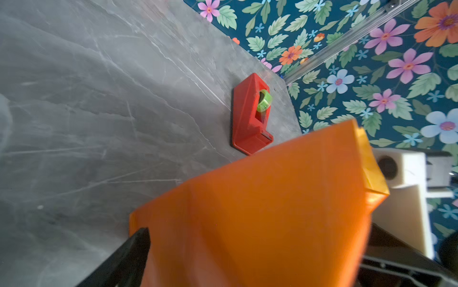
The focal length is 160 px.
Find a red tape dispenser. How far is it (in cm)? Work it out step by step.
Pixel: (252, 101)
Opposite edges: (232, 114), (269, 114)
Span in the image = 269 - 232 = 37 px
Real span ≈ 7.8 cm
Distance = focal length · real span / span in the image = 160 · 7.8 / 37 = 33.7 cm
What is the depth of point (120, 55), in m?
0.221
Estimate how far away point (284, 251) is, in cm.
7.1
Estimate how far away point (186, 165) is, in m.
0.234
